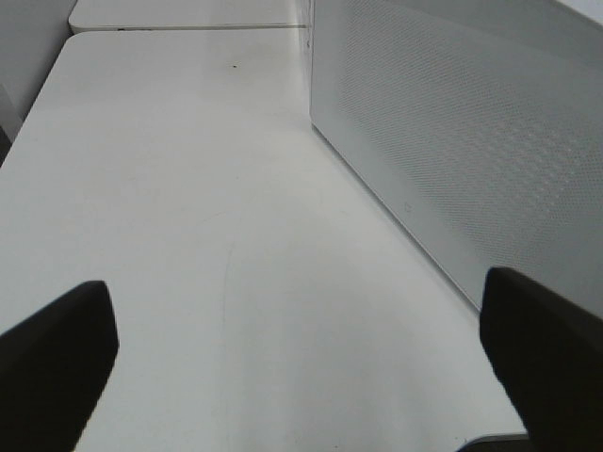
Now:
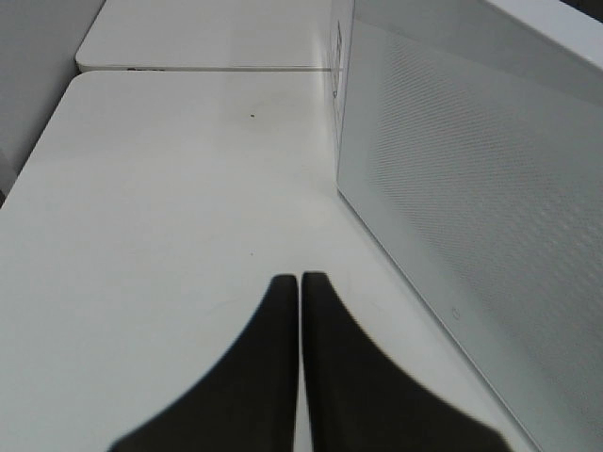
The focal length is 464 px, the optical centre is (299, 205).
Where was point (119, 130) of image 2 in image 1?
[113, 82]
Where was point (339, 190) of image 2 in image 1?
[313, 124]
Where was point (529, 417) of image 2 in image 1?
[466, 283]
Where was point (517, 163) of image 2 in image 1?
[441, 61]
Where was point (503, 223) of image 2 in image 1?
[435, 116]
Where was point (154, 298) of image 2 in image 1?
[154, 213]
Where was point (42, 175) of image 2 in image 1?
[46, 120]
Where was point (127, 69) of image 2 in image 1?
[118, 29]
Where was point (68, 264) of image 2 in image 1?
[76, 190]
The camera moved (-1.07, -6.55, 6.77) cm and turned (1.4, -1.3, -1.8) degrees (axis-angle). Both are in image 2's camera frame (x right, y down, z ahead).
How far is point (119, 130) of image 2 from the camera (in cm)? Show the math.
In image 1: (113, 82)
Lens distortion: small
With the camera's turn undone = (113, 82) rotated by (-1.4, 1.3, 1.8) degrees = (130, 90)
Disparity in y = 90 - 130 = -40 px
Pixels from centre = 90 - 205 = -115 px
Depth = (focal length * move down - pixels from centre * move ahead) / disparity = (464 * (-6.55) - (-115) * 6.77) / (-40) = (-3039.2 - (-778.55)) / (-40) = -2260.65 / (-40) = 56.5 cm
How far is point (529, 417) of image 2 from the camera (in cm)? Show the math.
In image 1: (466, 283)
Lens distortion: small
With the camera's turn undone = (466, 283) rotated by (-1.4, 1.3, 1.8) degrees = (476, 301)
Disparity in y = 301 - 417 = -116 px
Pixels from centre = 301 - 205 = 96 px
Depth = (focal length * move down - pixels from centre * move ahead) / disparity = (464 * (-6.55) - 96 * 6.77) / (-116) = (-3039.2 - 649.92) / (-116) = -3689.12 / (-116) = 31.8 cm
